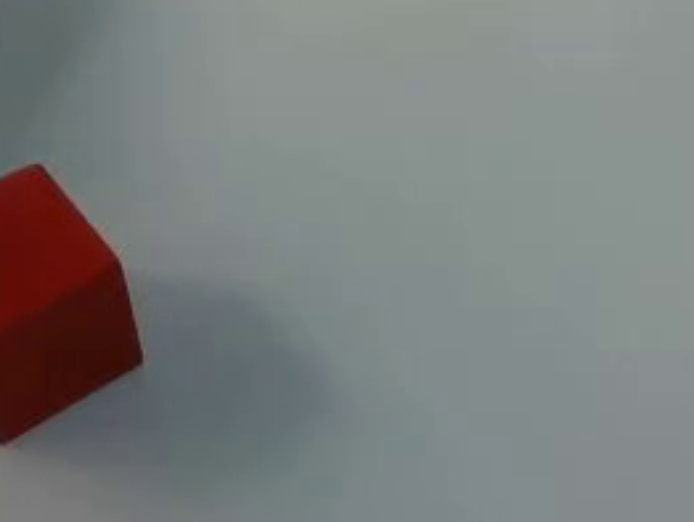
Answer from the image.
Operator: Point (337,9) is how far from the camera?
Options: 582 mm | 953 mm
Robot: 582 mm
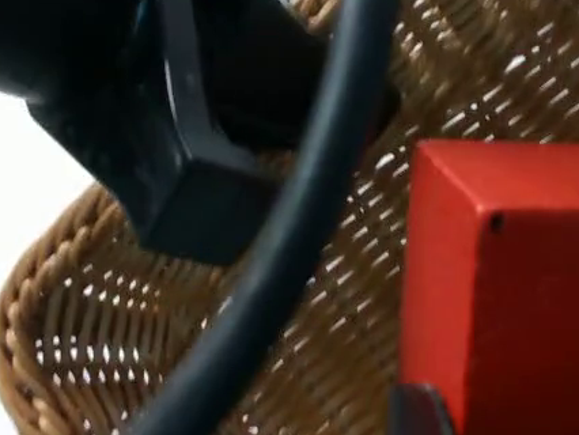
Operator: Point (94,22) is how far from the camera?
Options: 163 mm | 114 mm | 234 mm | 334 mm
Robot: 163 mm
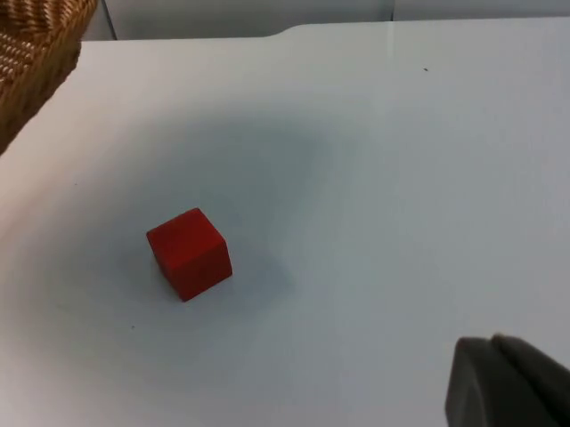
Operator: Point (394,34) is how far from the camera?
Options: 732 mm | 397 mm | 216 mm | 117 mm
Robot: 732 mm
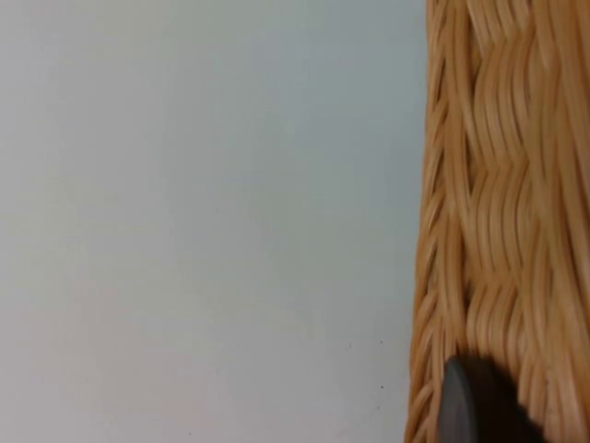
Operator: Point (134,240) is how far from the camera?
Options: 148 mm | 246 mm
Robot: 246 mm
